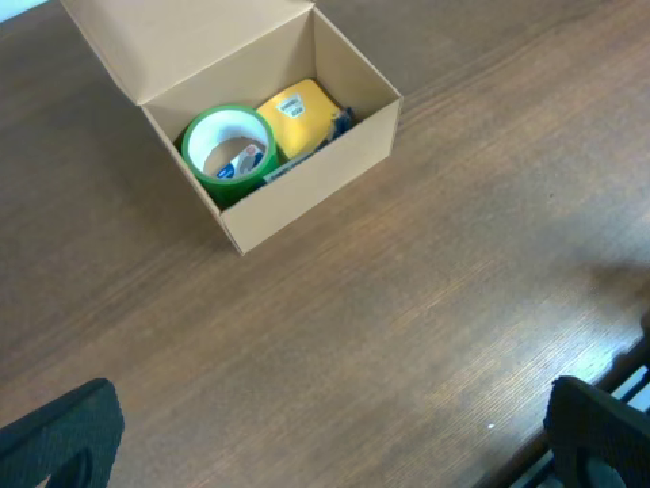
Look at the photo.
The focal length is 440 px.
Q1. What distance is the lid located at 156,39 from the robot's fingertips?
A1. About 0.400 m straight-line.

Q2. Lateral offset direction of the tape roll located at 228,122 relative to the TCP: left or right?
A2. Left, that's it.

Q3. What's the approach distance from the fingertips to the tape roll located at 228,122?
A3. The tape roll located at 228,122: 0.392 m.

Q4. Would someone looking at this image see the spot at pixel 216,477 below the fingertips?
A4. Yes.

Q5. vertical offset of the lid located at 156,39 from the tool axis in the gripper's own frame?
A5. Move 0.065 m up.

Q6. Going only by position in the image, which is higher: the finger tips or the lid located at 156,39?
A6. The lid located at 156,39 is higher in the image.

